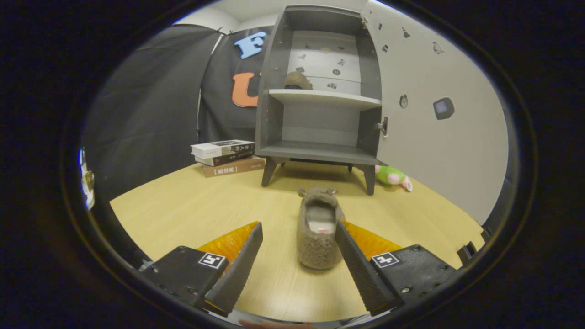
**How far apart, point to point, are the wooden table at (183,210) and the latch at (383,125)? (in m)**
0.575 meters.

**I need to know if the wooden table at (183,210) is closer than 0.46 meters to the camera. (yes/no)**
Yes.

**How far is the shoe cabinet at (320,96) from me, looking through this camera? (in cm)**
38.5 centimeters.

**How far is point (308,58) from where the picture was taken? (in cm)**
52.1 centimeters.

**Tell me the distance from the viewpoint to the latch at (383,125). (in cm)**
33.5 centimeters.

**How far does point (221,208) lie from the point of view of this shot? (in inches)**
12.3 inches.

